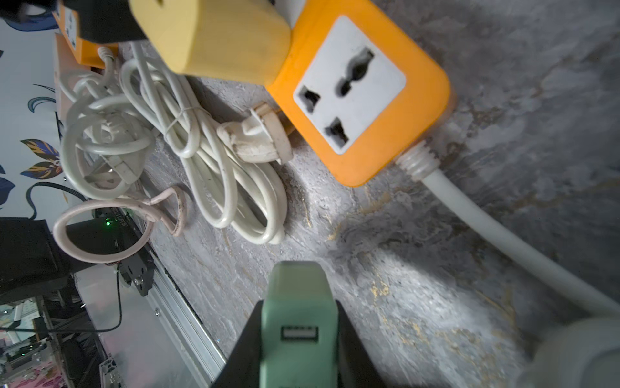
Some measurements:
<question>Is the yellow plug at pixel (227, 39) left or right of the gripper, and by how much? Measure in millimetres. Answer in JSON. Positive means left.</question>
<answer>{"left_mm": 25}</answer>
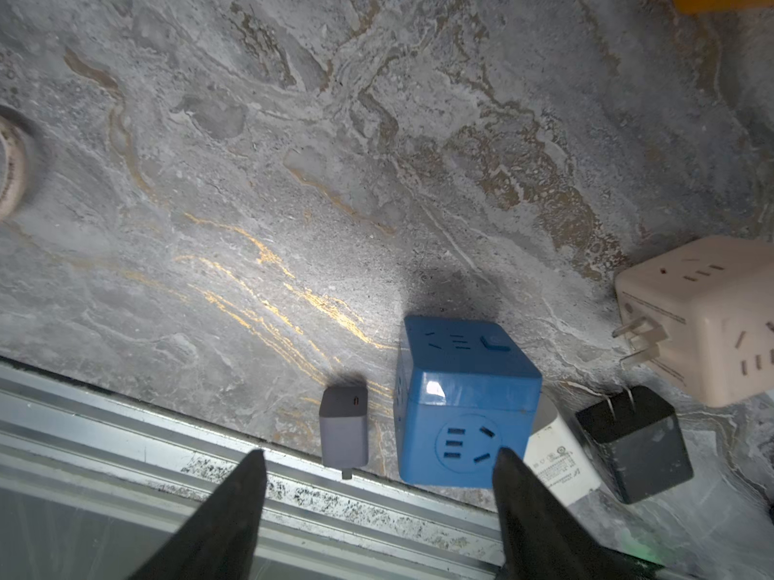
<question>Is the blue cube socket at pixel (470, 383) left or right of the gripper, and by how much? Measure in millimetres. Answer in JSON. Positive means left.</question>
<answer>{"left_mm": -37}</answer>
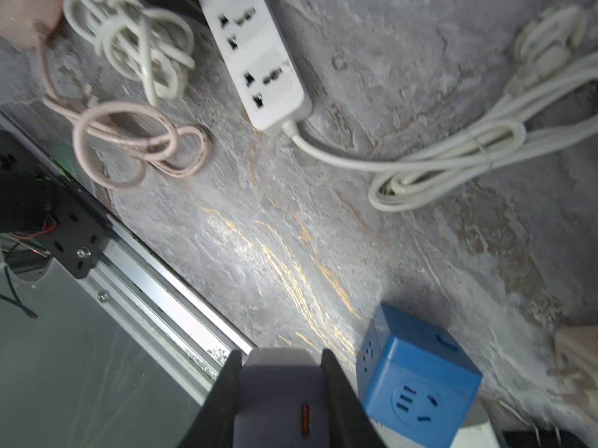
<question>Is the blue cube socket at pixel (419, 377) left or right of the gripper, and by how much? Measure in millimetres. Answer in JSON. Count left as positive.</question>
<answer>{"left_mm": -88}</answer>
